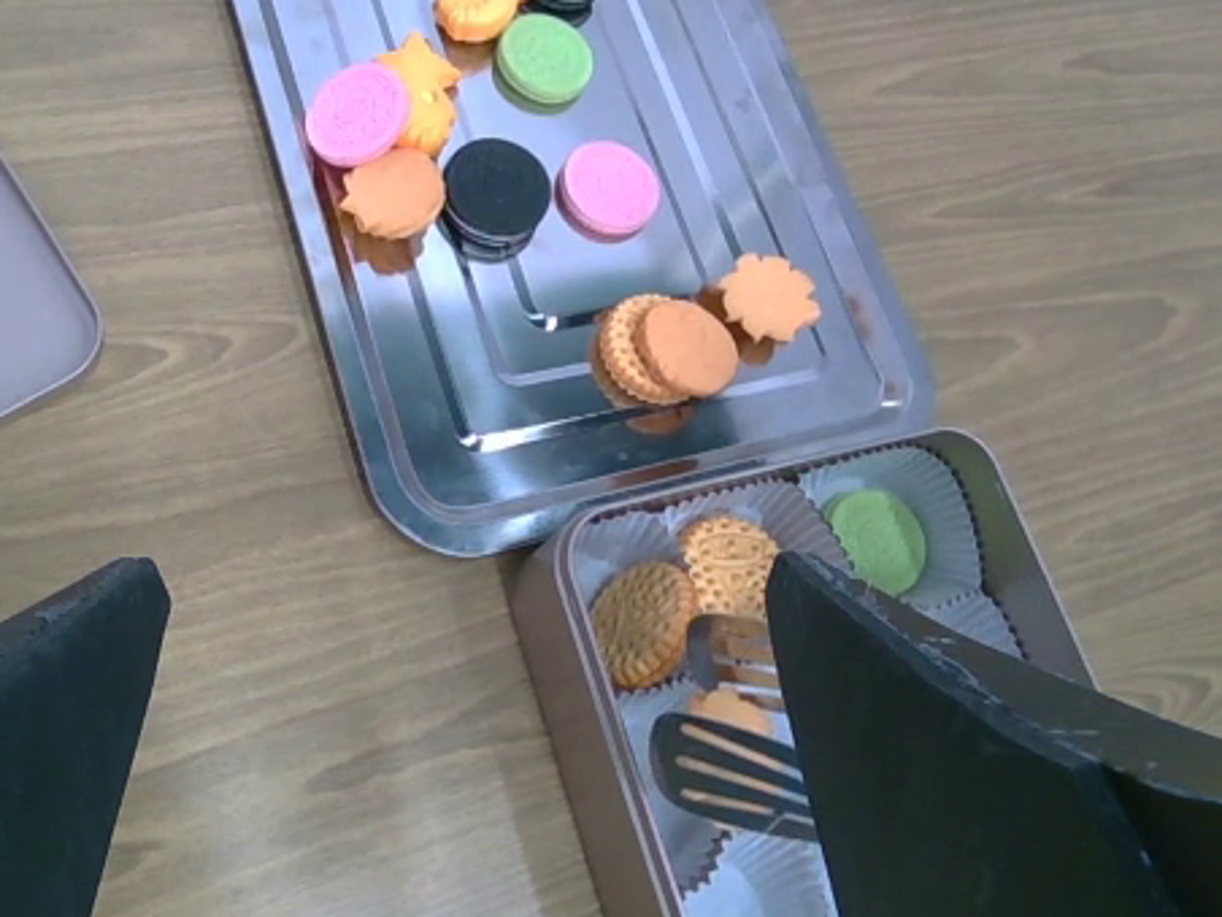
Dragging the orange flower cookie at (396, 193) to the right in the image: toward the centre or away from the centre?
A) away from the centre
B) toward the centre
B
Tap the round orange cookie at (642, 618) on its left side, camera view. Does the round orange cookie at (642, 618) end up closer or farther, relative to the orange flower cookie at (396, 193)?
A) farther
B) closer
A
With image rows numbered from the top starting at zero, is the row number of the round orange cookie at (642, 618) larger than that of the orange flower cookie at (396, 193)?
A) no
B) yes
B
